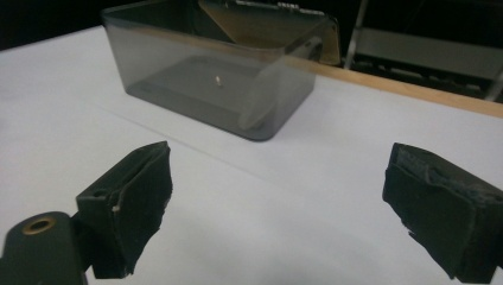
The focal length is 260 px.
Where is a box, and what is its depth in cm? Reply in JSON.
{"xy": [207, 52], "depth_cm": 23.7}
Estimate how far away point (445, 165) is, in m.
0.073
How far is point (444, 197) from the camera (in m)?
0.067
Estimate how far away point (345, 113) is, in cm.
32.2
